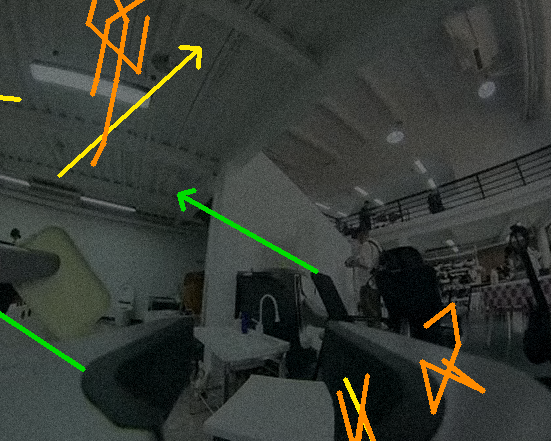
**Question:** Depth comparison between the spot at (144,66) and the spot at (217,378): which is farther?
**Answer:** The spot at (217,378)

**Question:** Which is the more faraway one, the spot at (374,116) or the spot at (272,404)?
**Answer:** The spot at (374,116)

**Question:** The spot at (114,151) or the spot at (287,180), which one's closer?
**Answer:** The spot at (114,151)

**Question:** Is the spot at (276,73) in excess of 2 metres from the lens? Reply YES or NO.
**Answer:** NO

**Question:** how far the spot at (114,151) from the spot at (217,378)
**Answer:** 3.21 metres

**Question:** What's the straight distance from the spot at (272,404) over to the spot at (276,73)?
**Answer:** 2.10 metres

